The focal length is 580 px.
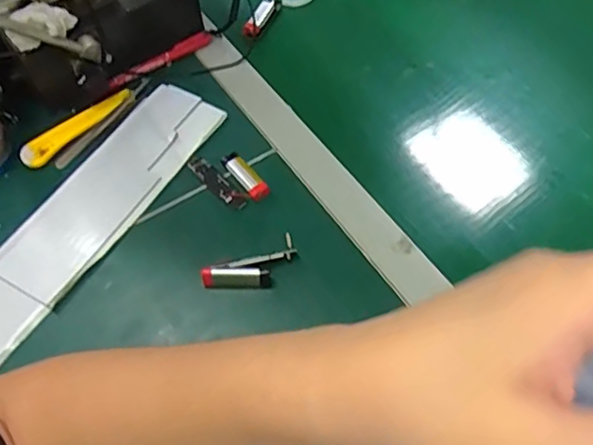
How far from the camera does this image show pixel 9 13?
0.533m

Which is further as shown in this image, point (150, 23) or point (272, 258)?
point (150, 23)

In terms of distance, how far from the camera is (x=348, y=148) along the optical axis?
1615mm

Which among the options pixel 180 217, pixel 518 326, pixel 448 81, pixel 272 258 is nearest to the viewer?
pixel 518 326

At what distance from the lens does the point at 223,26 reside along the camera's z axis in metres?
0.640

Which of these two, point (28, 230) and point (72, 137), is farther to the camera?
point (72, 137)

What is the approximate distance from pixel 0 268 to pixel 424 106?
1.213m

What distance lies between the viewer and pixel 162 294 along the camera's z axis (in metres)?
0.497

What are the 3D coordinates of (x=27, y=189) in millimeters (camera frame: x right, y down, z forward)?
(-252, -31, 541)

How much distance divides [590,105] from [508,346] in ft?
4.137

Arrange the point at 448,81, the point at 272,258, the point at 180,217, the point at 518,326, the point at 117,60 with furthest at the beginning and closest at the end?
the point at 448,81 → the point at 117,60 → the point at 180,217 → the point at 272,258 → the point at 518,326

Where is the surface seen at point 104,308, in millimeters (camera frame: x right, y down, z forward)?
(-158, 71, 476)

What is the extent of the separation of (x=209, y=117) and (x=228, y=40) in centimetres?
12.9

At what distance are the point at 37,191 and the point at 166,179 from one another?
0.123 metres

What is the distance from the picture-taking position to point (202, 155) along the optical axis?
53.7 centimetres

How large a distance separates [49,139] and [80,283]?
0.549ft

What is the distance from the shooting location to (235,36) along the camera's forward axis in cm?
64.1

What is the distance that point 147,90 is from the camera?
0.593 metres

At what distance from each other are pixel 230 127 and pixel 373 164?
3.387 ft

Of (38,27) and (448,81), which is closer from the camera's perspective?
(38,27)

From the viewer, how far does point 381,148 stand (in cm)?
158.0

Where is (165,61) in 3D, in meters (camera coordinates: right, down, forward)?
(-0.140, -0.172, 0.616)

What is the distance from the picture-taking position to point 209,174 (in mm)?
530
